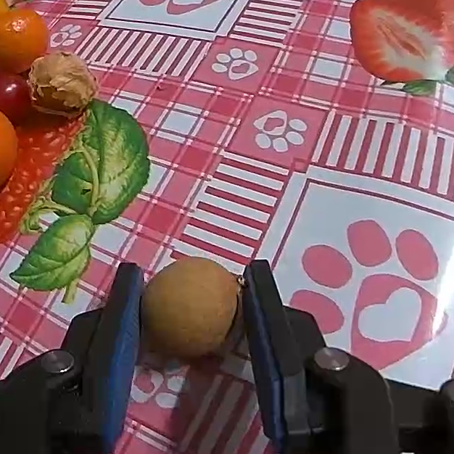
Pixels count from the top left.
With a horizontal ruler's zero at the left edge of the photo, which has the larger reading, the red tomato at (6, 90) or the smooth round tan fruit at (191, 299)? The smooth round tan fruit
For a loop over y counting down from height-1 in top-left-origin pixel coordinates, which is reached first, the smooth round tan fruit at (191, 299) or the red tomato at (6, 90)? The smooth round tan fruit
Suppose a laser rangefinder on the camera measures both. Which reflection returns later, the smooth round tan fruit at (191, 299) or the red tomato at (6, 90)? The red tomato
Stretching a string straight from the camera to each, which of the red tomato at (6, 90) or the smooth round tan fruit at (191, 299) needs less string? The smooth round tan fruit
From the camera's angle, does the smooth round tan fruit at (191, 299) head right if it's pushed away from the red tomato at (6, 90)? Yes
